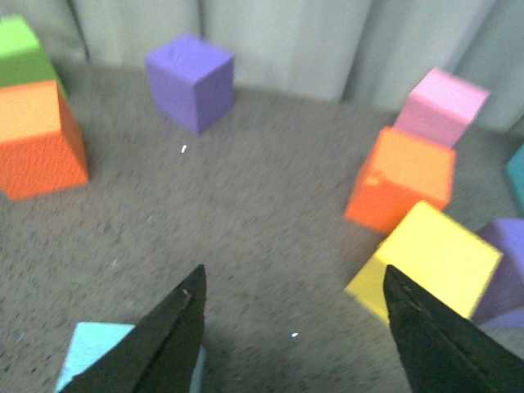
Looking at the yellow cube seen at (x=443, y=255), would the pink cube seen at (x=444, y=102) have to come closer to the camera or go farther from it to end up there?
Closer.
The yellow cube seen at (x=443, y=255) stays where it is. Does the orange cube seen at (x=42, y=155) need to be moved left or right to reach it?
Right.
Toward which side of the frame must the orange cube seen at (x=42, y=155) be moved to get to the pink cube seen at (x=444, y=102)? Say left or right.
Right.
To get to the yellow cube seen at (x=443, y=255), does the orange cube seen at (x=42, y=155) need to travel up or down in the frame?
Down.
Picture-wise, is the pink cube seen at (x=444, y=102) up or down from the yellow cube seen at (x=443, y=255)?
Up.
